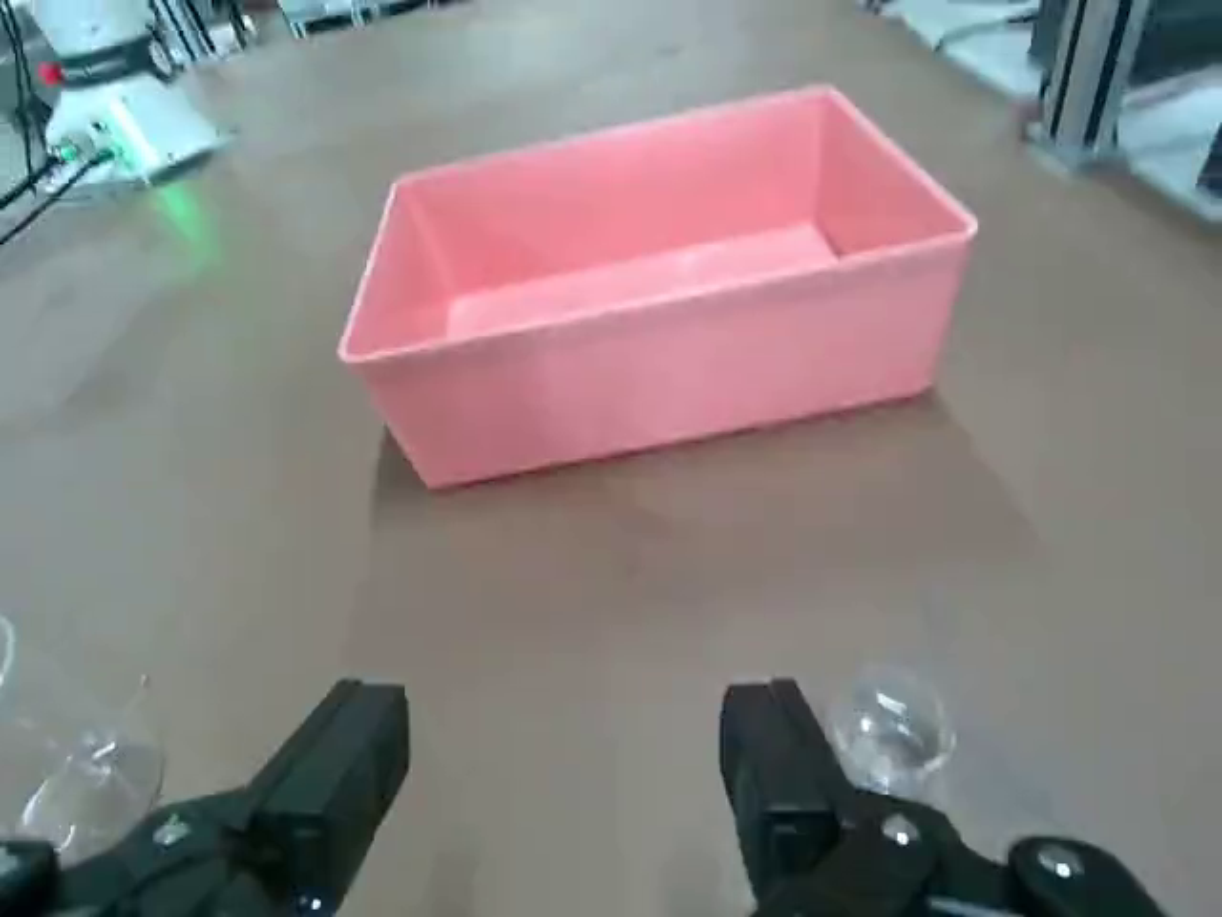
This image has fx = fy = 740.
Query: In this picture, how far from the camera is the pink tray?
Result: Somewhere near 35.7 centimetres.
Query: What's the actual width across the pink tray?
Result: I'd put it at 31.8 centimetres.
